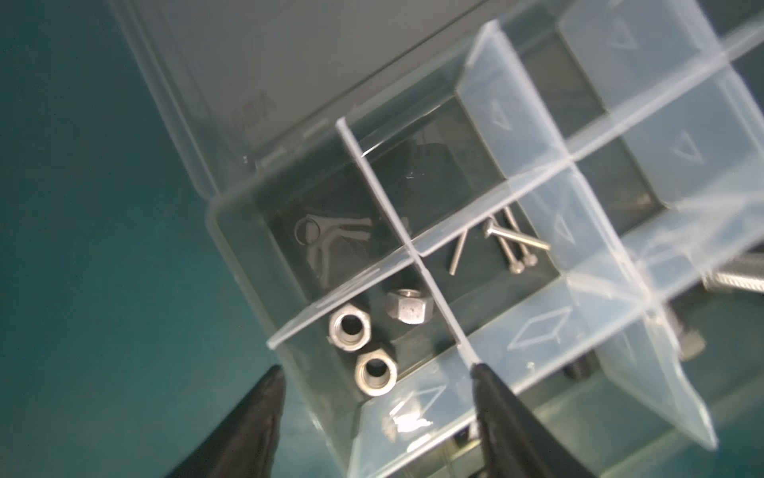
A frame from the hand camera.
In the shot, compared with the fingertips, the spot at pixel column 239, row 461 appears lower.
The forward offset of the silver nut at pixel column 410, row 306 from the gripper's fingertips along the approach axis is 48 millimeters.
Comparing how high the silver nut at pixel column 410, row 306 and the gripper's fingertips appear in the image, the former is higher.
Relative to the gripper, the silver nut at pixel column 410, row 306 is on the right.
